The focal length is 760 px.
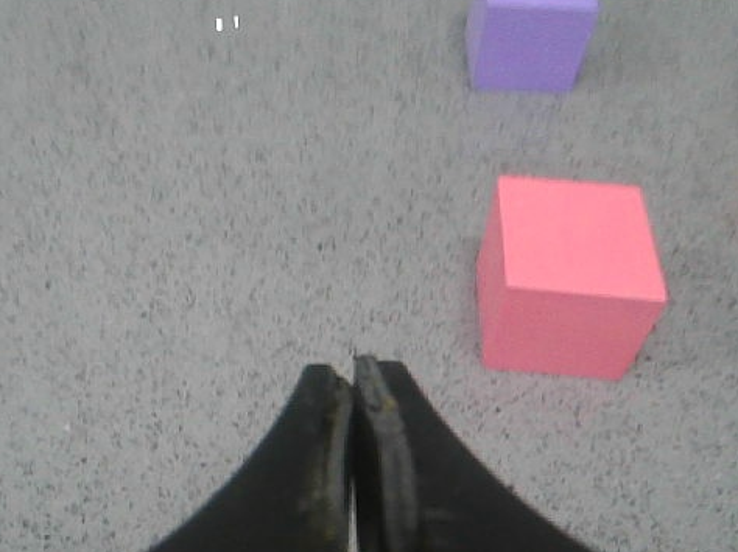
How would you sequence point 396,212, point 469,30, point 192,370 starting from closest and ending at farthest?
point 192,370 < point 396,212 < point 469,30

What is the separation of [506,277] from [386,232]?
101mm

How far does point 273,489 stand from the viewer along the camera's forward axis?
0.08 meters

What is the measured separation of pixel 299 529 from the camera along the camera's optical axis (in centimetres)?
7.3

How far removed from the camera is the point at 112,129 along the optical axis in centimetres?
41.5

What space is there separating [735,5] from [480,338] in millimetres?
345

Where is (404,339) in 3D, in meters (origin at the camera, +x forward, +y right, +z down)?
(0.340, 0.015, 0.028)

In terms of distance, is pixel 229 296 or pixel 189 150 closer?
pixel 229 296

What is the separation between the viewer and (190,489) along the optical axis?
294 mm

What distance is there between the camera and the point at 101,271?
355 mm

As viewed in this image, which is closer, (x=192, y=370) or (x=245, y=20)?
(x=192, y=370)

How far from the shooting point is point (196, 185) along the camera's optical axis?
39.3cm

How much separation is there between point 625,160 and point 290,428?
14.35 inches

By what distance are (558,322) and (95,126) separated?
0.890 feet

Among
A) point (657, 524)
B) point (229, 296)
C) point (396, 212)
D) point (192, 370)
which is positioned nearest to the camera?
point (657, 524)

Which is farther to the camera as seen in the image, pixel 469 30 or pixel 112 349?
pixel 469 30

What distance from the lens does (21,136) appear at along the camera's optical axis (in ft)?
1.34

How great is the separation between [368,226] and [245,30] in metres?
0.18

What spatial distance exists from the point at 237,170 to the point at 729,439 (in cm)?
26.1

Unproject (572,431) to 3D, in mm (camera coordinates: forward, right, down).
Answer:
(318, 83, 63)

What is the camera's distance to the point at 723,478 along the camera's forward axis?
310mm

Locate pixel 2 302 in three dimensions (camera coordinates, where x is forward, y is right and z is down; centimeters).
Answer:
(34.2, -16.5, 1.2)

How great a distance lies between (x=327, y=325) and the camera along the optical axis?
34.3 cm
